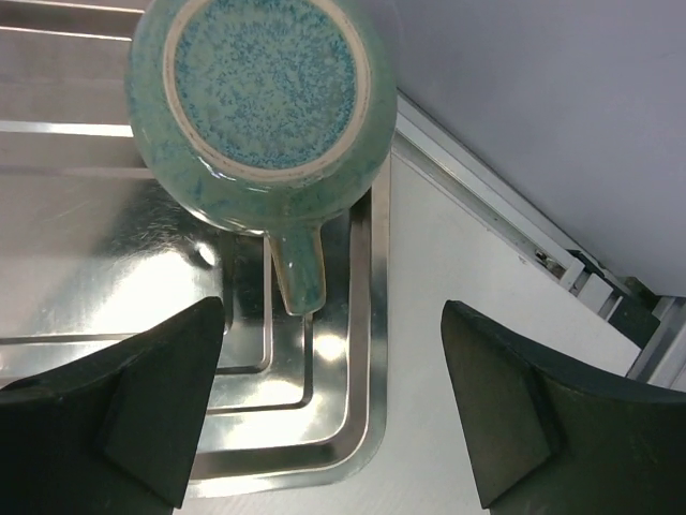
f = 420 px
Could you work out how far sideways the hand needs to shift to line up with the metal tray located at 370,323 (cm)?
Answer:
Around 2.0 centimetres right.
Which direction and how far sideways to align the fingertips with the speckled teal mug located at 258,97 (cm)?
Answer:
Something like 2.6 centimetres left.
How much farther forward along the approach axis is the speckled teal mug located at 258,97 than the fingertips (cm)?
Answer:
Close to 5.4 centimetres.
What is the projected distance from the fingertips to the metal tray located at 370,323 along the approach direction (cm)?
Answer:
I'd say 4.6 centimetres.
